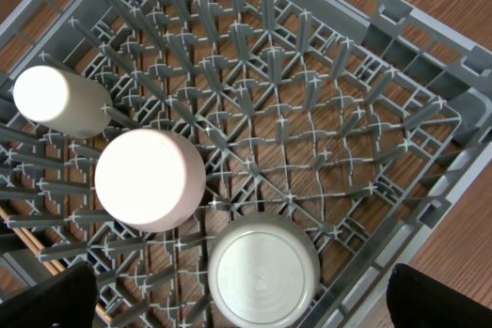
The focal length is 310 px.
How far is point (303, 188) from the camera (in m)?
0.370
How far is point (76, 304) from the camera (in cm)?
8.4
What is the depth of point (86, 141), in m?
0.410
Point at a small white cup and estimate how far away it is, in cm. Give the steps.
Pixel: (60, 99)
Edge pixels: (51, 128), (73, 73)
Span in the image = √((73 − 51)² + (128 − 73)²) = 59 px
Real span ≈ 6.2 cm
Depth = focal length × real span ÷ span in the image = 310 × 6.2 ÷ 59 = 32.6 cm
